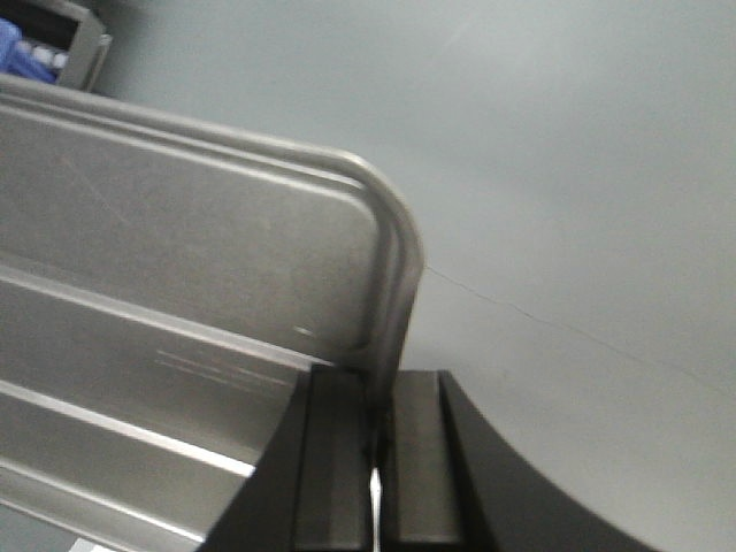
Depth-wise, which is further back, the surface at (304, 529) or the surface at (73, 349)? Return JSON. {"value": "surface at (73, 349)"}
Depth reading at the tray @ (174, 265) in inches? Return JSON. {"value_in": 4.7}
Distance from the surface at (73, 349) to the tray @ (174, 265) in inches? Return JSON. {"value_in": 1.6}
Compared with the surface at (28, 101), is the surface at (131, 408) farther from the camera? Return JSON. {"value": true}
